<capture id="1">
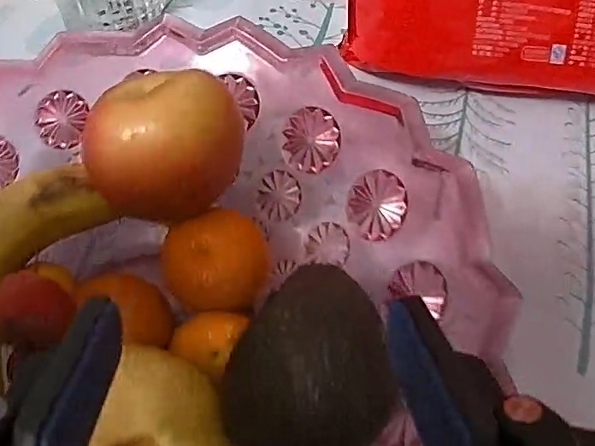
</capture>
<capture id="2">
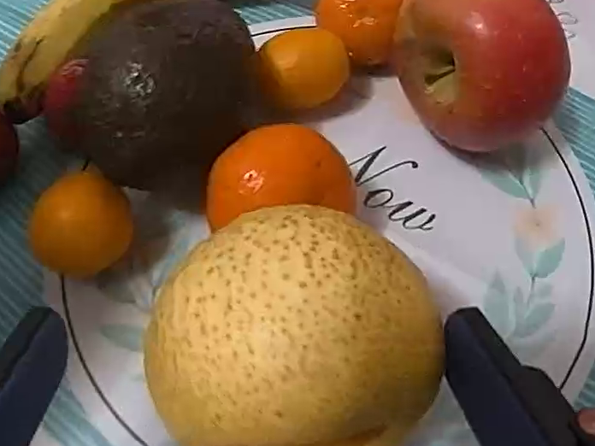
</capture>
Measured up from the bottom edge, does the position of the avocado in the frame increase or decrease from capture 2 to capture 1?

decrease

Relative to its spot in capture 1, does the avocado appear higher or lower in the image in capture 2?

higher

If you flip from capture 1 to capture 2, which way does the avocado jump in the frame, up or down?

up

